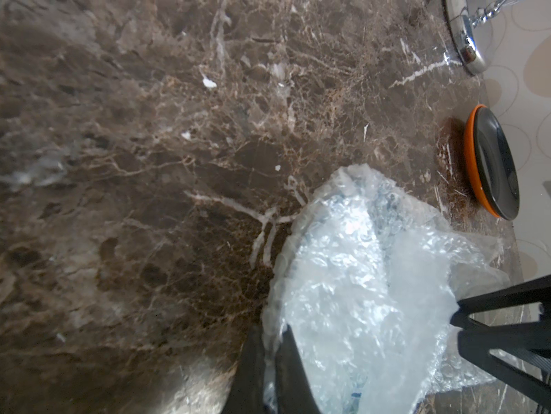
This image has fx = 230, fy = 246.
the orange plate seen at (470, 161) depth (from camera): 0.302 m
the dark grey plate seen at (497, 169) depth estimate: 0.358 m
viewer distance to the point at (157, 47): 0.107 m
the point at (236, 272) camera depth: 0.118 m
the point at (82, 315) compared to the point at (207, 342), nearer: the point at (82, 315)
